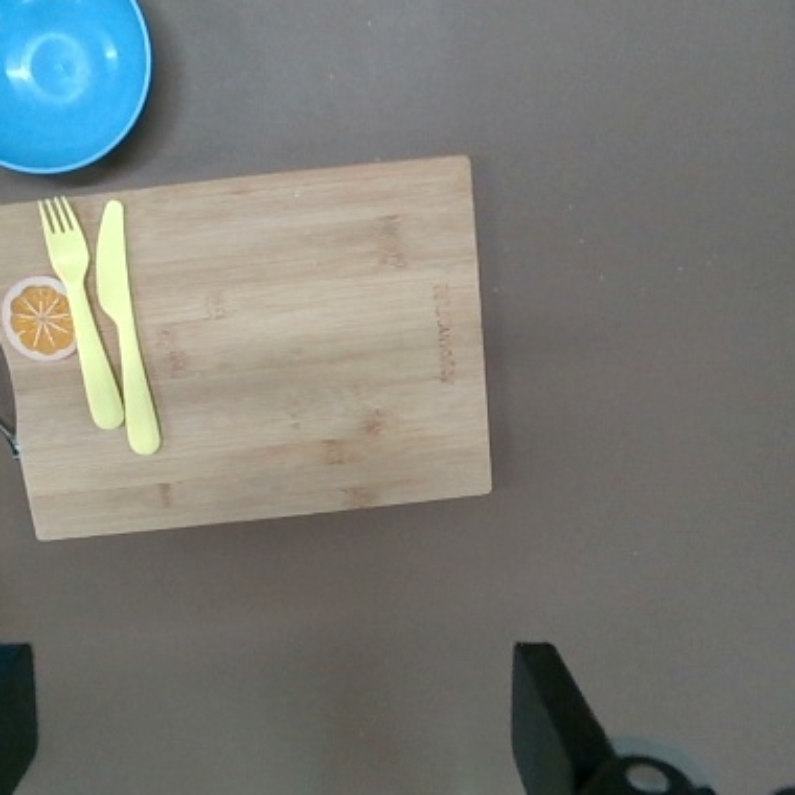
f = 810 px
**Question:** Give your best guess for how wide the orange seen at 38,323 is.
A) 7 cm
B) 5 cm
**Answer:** B

